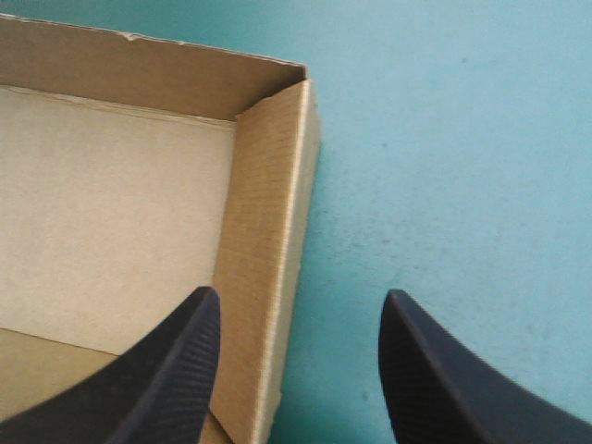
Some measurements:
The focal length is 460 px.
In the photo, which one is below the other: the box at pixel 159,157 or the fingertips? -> the fingertips
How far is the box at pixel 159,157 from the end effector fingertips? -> 0.249 m
